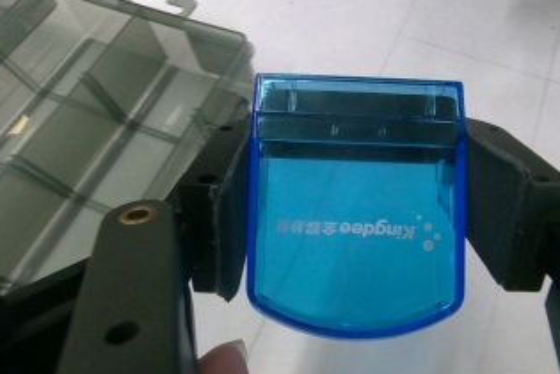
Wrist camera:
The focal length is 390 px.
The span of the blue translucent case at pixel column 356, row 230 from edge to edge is 4.7 cm.
